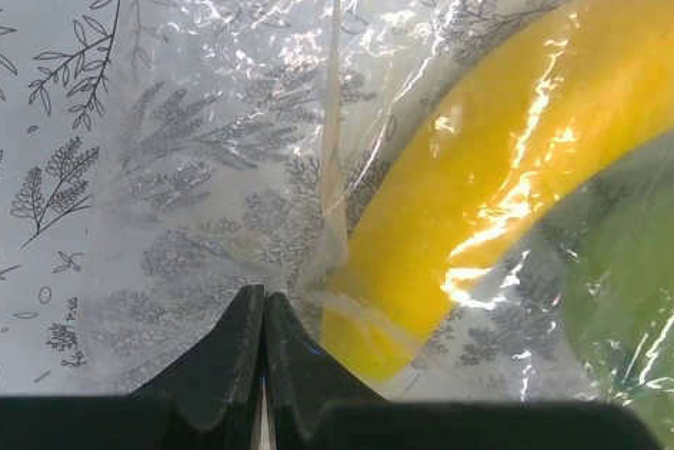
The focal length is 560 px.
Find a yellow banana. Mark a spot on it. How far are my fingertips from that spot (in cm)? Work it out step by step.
Where the fingertips would meet: pixel (263, 301), depth ≈ 14.9 cm
Yellow banana: pixel (630, 60), depth ≈ 11.1 cm
Ahead = object depth - fingertip depth = 11.1 - 14.9 = -3.8 cm
Right of the fingertips ≈ 7.4 cm
Down from the fingertips ≈ -5.3 cm
Total distance = √(ahead² + right² + down²) = √((-3.8)² + 7.4² + (-5.3)²) = 9.9 cm
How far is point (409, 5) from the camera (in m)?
0.135
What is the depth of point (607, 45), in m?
0.112
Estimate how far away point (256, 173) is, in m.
0.161
